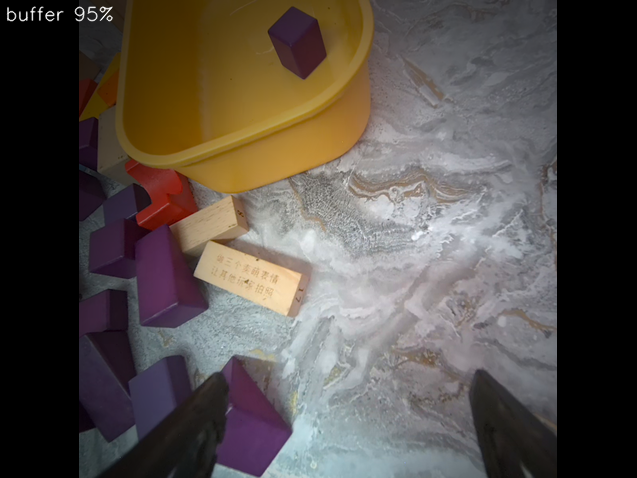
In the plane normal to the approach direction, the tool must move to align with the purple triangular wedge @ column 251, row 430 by 5.0 cm left and 6.2 cm down.
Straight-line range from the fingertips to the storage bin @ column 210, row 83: 26.7 cm.
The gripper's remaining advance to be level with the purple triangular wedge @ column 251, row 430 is 2.1 cm.
